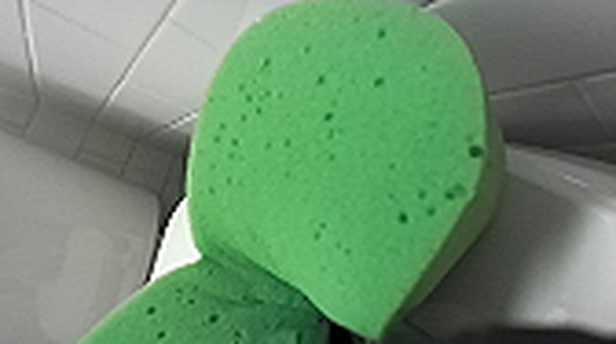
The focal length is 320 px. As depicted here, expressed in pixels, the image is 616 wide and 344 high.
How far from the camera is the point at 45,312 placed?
0.38 metres

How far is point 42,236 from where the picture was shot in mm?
393

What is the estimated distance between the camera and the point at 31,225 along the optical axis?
388mm

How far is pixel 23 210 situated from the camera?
387mm

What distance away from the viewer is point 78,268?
0.41 metres
